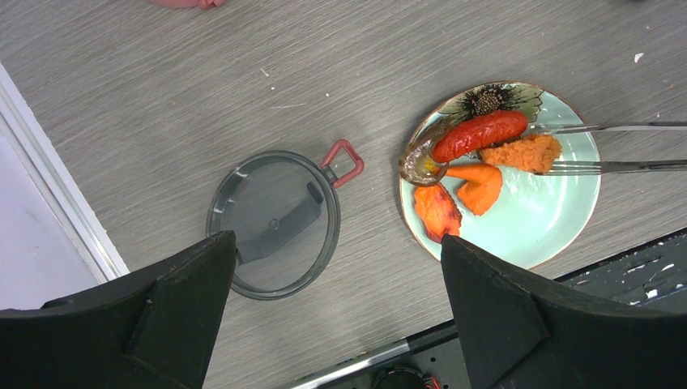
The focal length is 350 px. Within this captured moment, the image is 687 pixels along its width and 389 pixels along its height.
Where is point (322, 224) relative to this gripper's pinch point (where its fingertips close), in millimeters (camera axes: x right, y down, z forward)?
(-20, 12, 235)

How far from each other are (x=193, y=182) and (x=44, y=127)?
16.9 cm

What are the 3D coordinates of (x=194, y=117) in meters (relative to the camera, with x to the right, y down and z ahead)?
(-0.155, -0.083, 0.365)

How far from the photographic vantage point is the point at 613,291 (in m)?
0.391

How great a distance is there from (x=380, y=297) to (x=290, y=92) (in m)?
0.245

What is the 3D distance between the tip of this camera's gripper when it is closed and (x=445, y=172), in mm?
225

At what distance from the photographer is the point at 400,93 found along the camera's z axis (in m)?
0.354

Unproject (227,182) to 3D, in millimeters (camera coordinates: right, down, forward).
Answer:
(-122, -15, 367)

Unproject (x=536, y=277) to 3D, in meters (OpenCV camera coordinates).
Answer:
(0.053, 0.022, 0.095)

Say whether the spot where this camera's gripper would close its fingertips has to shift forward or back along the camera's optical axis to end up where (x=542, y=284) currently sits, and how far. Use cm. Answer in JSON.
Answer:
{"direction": "back", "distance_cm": 6.1}

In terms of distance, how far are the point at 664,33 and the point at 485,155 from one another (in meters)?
0.209

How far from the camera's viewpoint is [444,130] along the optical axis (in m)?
0.339

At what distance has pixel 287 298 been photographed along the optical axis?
40.6 centimetres

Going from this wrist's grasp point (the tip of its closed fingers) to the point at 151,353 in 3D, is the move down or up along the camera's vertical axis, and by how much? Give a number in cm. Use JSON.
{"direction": "down", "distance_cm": 2.0}

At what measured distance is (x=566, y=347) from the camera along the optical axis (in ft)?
0.218

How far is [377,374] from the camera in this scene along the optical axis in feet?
1.357

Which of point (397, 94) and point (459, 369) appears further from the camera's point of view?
point (459, 369)

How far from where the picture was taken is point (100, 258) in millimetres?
401

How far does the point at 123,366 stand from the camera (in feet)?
0.241

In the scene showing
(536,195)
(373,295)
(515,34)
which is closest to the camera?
(515,34)

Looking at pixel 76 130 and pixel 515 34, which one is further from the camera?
pixel 76 130

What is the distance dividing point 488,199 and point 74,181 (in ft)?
1.456

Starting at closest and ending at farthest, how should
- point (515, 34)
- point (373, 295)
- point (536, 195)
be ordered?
point (515, 34)
point (536, 195)
point (373, 295)

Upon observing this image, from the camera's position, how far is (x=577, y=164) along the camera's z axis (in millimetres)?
349

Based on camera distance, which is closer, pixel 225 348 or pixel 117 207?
pixel 117 207

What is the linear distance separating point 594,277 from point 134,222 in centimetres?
51.9

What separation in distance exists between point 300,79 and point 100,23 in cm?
20.9
